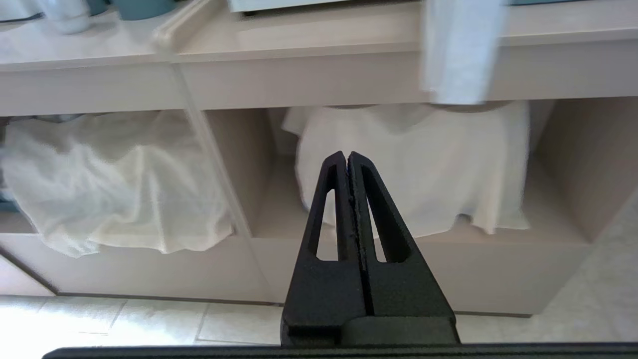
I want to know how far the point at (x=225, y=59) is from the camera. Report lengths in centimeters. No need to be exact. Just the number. 50
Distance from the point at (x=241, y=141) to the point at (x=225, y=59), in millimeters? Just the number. 283
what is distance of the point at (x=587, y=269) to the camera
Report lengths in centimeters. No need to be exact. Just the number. 109
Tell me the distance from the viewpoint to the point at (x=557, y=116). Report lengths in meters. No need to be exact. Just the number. 0.87
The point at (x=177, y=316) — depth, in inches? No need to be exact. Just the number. 44
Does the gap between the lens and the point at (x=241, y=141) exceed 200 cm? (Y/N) N
